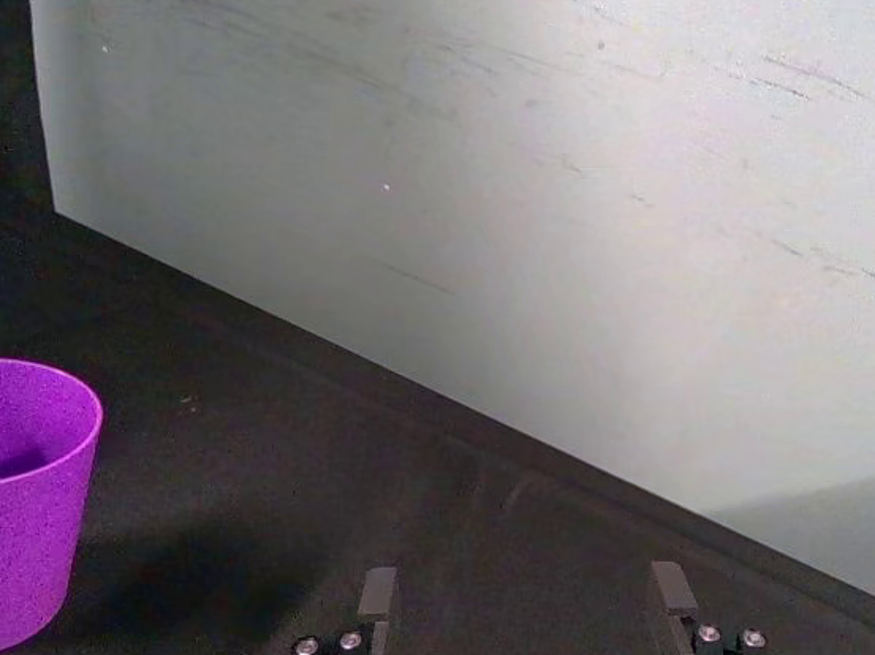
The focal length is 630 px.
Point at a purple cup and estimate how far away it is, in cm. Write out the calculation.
Pixel: (35, 412)
Edges: (38, 364), (38, 630)
Apparent size = 630 - 364 = 266 px
True size ≈ 9.8 cm
Distance from the camera = focal length × true size / apparent size = 630 × 9.8 / 266 = 23.2 cm
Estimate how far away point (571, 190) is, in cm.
65.9
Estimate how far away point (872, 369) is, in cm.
62.6
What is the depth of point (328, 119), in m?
0.715
